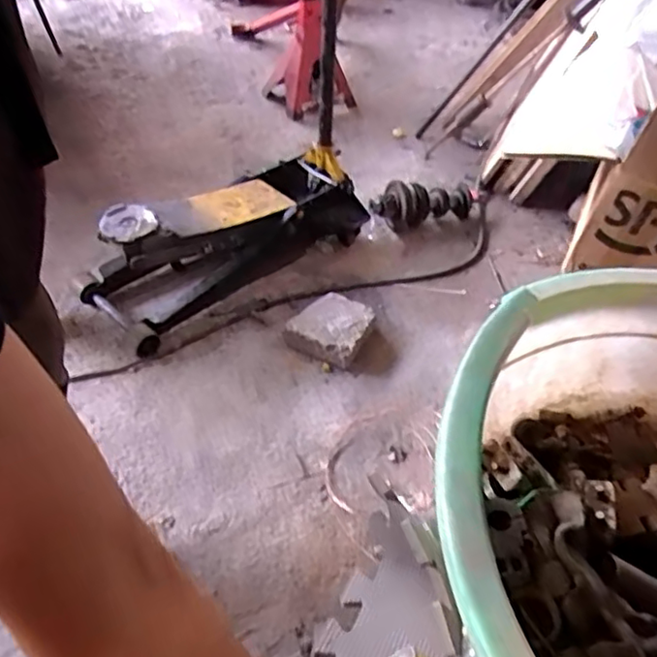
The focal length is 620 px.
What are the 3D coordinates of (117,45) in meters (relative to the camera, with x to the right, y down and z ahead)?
(-0.813, -1.094, 2.376)

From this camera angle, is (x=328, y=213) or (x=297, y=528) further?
(x=328, y=213)

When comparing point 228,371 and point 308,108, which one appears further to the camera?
point 308,108

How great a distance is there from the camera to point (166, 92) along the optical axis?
6.886 feet

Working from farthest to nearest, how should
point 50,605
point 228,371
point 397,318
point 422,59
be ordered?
point 422,59, point 397,318, point 228,371, point 50,605

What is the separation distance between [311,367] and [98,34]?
6.176 ft

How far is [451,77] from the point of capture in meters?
2.430

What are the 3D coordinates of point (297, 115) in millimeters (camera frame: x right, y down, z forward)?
(-102, -711, 2058)

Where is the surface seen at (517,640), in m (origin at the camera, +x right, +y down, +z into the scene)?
(0.123, 0.202, 0.400)

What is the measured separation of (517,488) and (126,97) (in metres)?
1.920

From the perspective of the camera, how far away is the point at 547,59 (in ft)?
5.824

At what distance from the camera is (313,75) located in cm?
205.8

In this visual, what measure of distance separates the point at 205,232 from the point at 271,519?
1.975 ft

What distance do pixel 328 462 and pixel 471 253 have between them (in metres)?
0.769

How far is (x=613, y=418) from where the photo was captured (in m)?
0.751

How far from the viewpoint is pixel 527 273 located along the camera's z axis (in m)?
1.605

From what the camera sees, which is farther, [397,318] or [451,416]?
[397,318]

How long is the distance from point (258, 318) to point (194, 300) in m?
0.145

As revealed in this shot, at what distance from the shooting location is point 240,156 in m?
1.920

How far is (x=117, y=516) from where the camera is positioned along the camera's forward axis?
25.7 cm

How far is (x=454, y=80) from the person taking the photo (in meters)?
2.411

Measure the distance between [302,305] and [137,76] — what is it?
4.357ft

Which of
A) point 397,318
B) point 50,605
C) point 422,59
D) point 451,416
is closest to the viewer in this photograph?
point 50,605
